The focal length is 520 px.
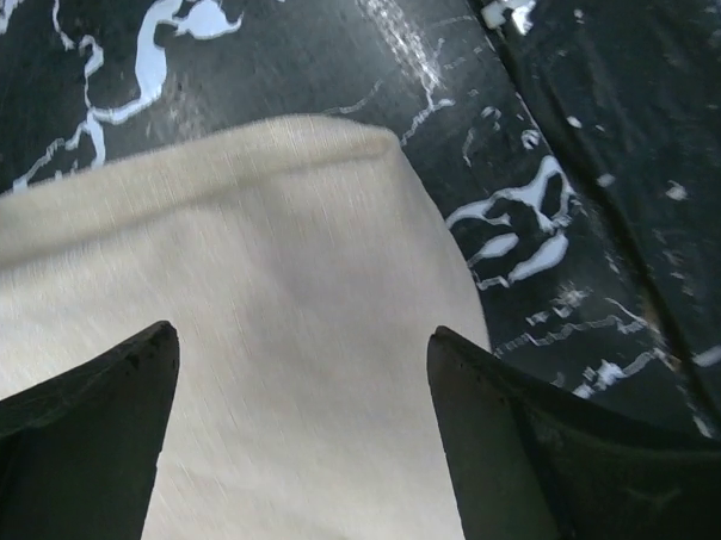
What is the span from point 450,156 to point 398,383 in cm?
9.7

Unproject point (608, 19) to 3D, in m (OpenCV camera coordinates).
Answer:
(0.089, -0.091, 0.196)

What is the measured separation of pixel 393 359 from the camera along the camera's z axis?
8.77 inches

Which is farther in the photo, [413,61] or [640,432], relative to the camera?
[413,61]

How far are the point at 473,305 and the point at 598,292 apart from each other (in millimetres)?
52

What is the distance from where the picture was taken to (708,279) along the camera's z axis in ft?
0.749

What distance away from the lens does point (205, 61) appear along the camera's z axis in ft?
0.599

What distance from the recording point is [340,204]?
0.201 meters

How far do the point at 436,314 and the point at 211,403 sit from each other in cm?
10.3

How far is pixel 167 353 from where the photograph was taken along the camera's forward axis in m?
0.135

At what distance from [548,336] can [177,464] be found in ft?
0.560

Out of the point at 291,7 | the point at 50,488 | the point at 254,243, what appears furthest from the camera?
the point at 254,243

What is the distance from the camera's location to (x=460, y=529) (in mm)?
251

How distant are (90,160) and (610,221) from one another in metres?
0.207

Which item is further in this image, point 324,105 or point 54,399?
point 324,105

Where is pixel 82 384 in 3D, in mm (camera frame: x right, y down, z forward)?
(-52, 21, 92)

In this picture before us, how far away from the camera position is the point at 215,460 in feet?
0.733

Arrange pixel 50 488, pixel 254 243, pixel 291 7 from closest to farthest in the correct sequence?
pixel 50 488 → pixel 291 7 → pixel 254 243

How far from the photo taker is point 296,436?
227 mm

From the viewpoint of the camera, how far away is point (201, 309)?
206 millimetres

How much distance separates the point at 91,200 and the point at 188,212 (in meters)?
0.038

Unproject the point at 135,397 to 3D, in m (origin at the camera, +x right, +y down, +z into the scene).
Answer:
(-0.050, 0.028, 0.109)
